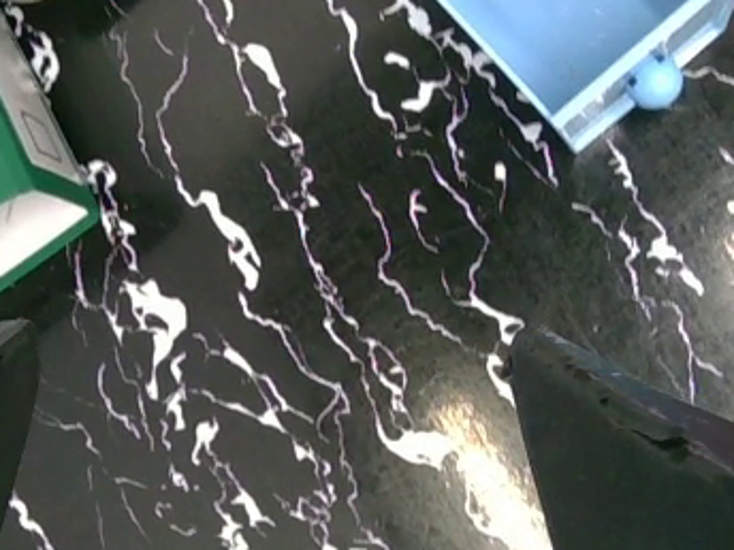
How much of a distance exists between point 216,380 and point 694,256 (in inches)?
8.37

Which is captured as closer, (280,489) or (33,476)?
(280,489)

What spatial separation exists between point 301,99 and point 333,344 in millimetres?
113

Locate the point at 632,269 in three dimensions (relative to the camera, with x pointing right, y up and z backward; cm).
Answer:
(10.5, 0.2, -34.3)

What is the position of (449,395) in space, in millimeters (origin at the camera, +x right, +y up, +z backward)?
(34, -51, -361)

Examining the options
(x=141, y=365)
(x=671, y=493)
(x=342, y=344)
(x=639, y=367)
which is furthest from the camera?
(x=141, y=365)

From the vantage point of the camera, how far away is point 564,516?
129 mm

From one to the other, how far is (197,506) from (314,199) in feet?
0.508

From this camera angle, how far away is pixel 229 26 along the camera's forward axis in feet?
1.285

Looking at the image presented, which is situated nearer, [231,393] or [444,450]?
[444,450]

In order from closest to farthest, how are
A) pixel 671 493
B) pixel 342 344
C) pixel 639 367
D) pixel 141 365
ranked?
pixel 671 493 → pixel 639 367 → pixel 342 344 → pixel 141 365

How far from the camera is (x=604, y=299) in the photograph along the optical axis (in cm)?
34.6

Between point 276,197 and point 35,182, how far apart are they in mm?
108

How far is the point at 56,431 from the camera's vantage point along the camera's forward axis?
41.3 centimetres

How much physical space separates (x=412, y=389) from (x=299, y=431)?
0.183ft

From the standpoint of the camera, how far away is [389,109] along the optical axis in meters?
0.370

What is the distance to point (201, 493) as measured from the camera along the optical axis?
15.38 inches

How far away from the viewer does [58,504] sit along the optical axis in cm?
41.1

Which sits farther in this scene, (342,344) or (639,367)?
(342,344)

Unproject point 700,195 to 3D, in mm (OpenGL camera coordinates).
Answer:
(130, 32, -337)

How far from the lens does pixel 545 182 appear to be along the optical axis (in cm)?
35.2

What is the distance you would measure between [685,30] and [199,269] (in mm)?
230

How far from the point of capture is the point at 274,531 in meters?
0.381
